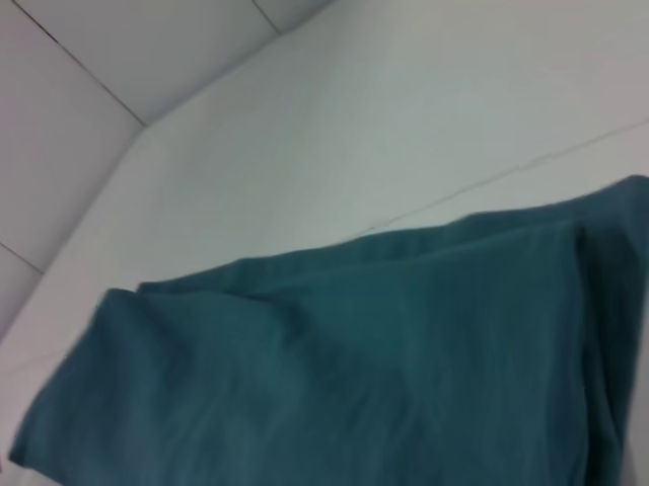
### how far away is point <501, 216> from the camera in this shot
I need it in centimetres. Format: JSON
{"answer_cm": 38.3}

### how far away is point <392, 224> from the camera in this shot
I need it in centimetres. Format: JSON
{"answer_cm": 45.9}

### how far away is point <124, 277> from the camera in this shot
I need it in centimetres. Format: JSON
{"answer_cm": 75.4}

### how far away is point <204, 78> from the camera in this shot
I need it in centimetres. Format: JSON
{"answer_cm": 112.9}

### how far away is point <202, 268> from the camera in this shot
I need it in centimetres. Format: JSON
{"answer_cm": 62.5}

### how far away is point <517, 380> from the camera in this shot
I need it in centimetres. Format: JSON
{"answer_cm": 28.3}

